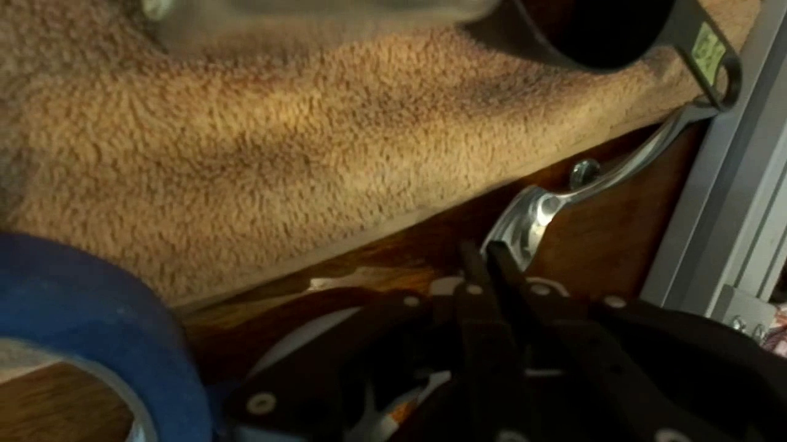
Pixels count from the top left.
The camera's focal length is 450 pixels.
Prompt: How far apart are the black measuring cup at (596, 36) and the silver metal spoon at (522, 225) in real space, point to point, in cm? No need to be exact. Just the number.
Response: 8

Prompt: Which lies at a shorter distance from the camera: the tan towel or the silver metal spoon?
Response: tan towel

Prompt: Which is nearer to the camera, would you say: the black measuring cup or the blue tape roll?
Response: blue tape roll

